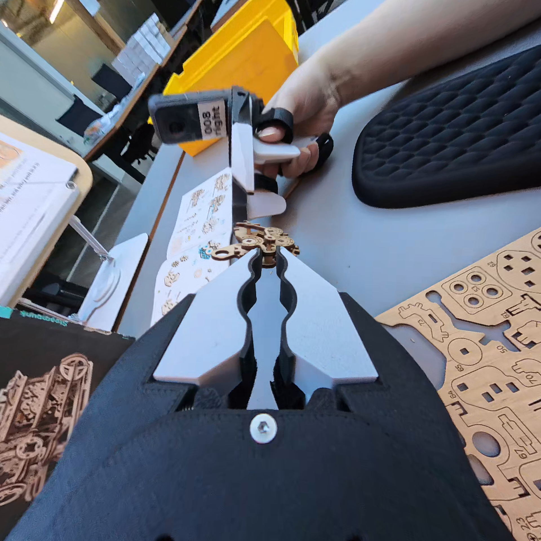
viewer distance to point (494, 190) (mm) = 160
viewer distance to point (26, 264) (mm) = 288
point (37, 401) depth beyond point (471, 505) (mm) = 177
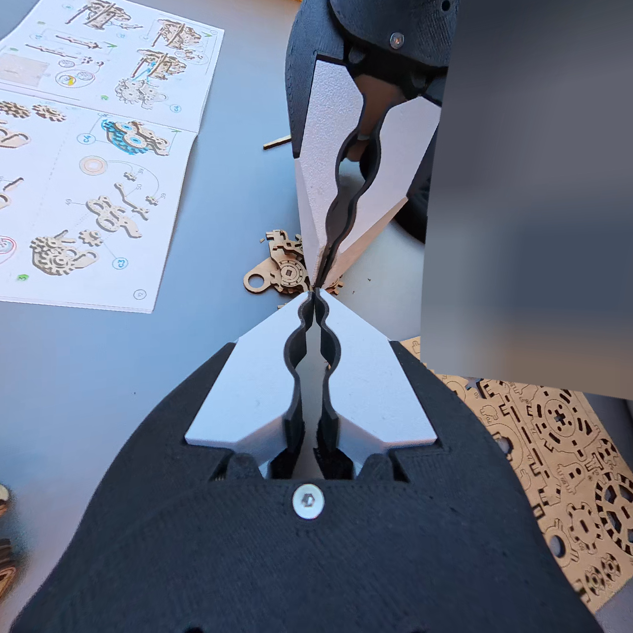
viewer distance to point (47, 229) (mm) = 153
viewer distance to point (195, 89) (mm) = 222
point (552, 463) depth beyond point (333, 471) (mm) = 29
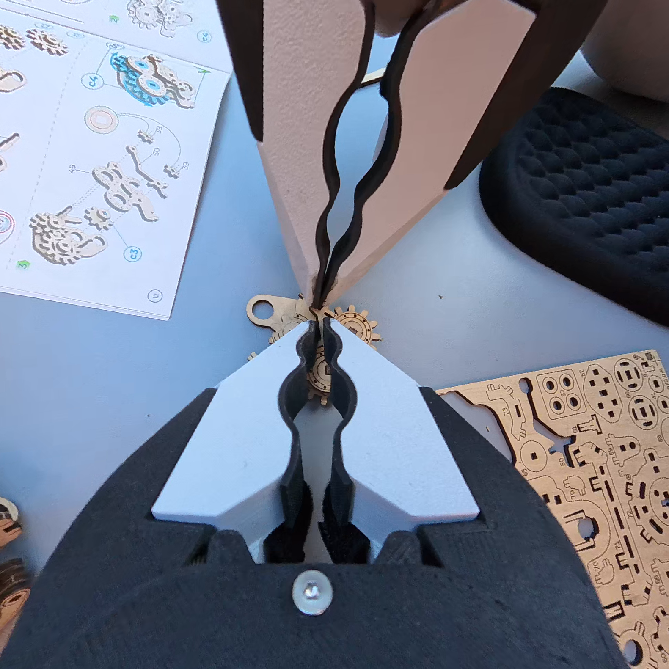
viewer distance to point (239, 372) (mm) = 101
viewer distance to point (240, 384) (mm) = 96
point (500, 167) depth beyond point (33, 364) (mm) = 74
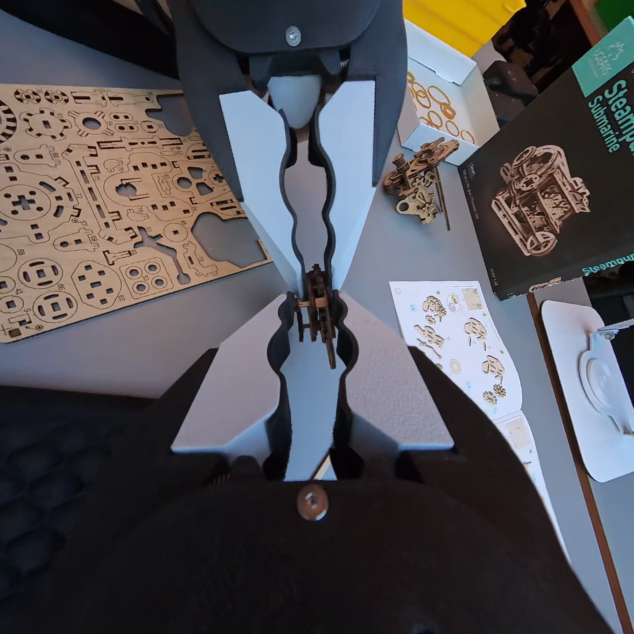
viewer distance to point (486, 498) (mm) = 54
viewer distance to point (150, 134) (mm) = 204
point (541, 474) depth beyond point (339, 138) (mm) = 160
